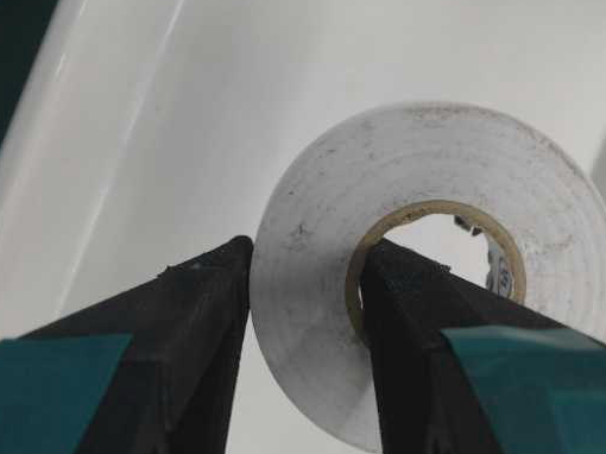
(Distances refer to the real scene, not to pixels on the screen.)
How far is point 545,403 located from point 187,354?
51 millimetres

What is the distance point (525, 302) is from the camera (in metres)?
0.14

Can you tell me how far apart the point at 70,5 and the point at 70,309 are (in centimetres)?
10.7

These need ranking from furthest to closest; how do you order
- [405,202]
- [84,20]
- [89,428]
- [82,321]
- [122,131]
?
[122,131] > [84,20] > [405,202] > [82,321] > [89,428]

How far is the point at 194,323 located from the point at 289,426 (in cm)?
17.6

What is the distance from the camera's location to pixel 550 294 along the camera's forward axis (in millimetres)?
142

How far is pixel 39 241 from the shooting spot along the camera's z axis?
25.8cm

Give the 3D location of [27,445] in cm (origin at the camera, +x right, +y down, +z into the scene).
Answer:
(-2.9, 2.3, 7.9)

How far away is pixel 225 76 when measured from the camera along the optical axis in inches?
10.81

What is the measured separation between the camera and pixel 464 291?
12.3 centimetres

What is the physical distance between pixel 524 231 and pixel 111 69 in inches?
6.64

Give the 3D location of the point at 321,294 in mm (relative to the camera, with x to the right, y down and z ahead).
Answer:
(4, 13, 145)

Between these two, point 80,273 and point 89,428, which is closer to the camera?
point 89,428

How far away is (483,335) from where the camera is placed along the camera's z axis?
0.10m

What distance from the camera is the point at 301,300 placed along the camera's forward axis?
14.4 cm

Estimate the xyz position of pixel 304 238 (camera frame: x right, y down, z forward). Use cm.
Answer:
(0.0, 0.2, 14.2)

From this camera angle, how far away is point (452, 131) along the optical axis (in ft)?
0.45

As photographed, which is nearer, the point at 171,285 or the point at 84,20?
the point at 171,285

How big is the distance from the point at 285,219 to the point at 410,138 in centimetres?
2.7

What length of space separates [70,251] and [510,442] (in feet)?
0.72

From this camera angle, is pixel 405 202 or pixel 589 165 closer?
pixel 405 202

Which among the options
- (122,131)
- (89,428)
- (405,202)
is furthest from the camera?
(122,131)

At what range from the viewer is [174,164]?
0.903ft
